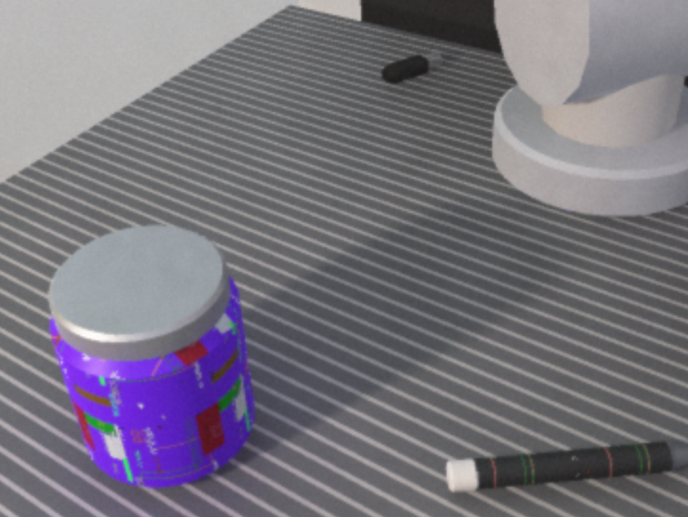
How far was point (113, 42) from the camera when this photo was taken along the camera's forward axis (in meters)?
2.698

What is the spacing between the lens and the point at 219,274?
393mm

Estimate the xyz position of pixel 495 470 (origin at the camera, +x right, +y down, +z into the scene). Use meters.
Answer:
(0.067, 0.095, 0.413)

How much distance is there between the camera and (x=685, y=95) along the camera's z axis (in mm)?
624

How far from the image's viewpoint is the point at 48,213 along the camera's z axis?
0.604 meters

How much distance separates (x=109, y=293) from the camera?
386mm

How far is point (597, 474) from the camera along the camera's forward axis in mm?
416

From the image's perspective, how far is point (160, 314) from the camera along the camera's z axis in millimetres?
374

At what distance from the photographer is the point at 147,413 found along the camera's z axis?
38.7 centimetres

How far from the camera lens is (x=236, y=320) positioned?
40.1cm
